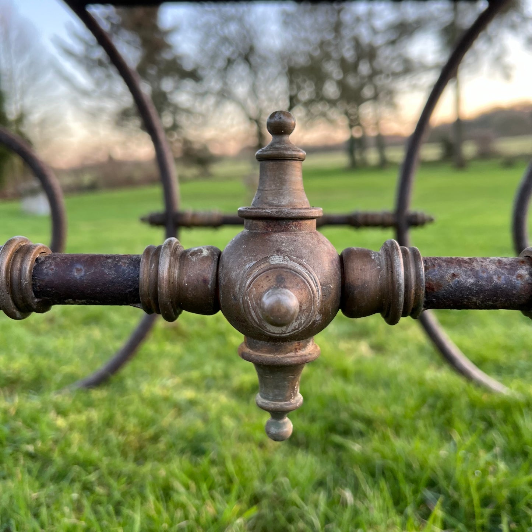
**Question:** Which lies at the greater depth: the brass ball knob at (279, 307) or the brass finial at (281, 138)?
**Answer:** The brass finial.

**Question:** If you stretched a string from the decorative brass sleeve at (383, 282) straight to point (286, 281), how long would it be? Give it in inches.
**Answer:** ~1.8 in.

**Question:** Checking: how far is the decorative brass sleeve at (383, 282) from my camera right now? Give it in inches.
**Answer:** ~10.7 in.

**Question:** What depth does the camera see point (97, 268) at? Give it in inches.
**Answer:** ~11.0 in.

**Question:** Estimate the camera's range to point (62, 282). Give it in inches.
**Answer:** ~10.9 in.

